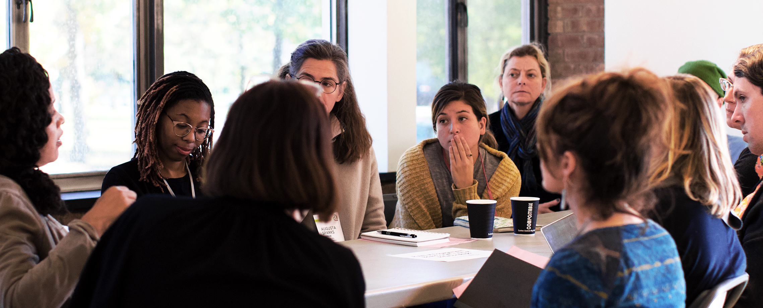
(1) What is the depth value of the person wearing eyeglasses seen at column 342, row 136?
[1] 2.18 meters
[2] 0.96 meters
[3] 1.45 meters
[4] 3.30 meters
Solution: [1] 2.18 meters
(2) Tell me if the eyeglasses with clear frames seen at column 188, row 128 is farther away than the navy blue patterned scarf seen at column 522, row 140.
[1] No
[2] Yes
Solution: [1] No
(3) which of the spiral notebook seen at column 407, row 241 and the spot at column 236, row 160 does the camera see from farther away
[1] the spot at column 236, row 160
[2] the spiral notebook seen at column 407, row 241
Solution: [2] the spiral notebook seen at column 407, row 241
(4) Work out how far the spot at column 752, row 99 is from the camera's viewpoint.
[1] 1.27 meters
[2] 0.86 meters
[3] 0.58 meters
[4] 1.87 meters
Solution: [4] 1.87 meters
